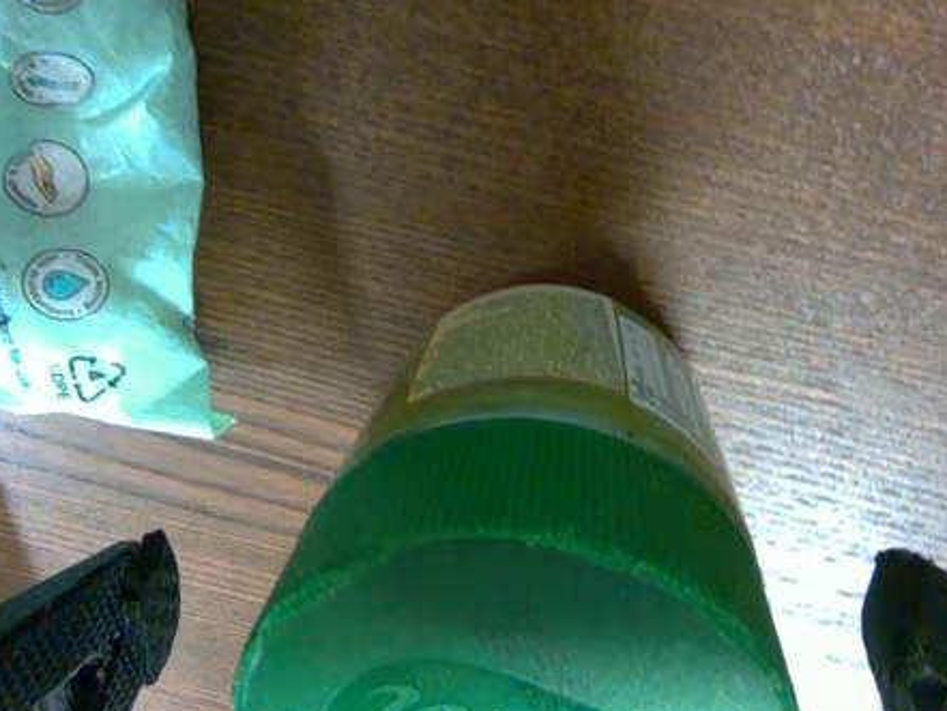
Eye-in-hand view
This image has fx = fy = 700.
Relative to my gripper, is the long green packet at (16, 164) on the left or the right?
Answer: Hmm, left.
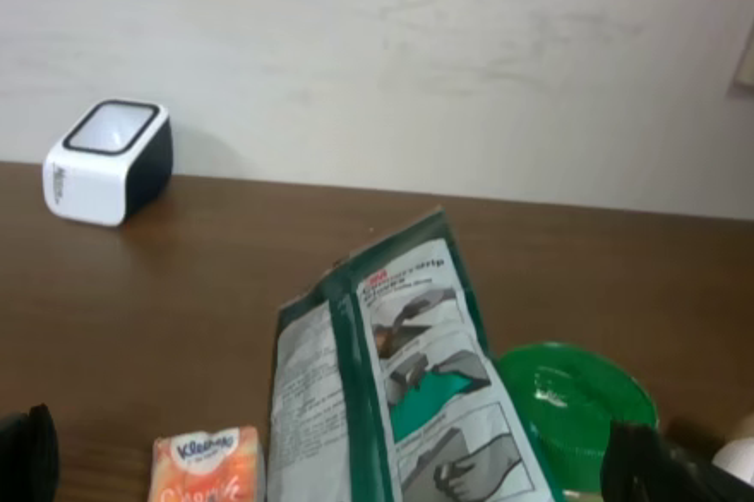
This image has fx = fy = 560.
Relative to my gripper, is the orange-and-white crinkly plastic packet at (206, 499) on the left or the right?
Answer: Hmm, left.
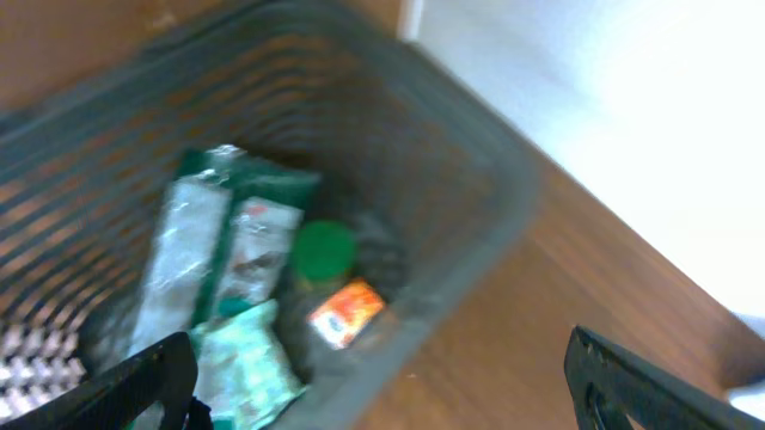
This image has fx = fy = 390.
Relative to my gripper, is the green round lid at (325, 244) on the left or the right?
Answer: Hmm, left.
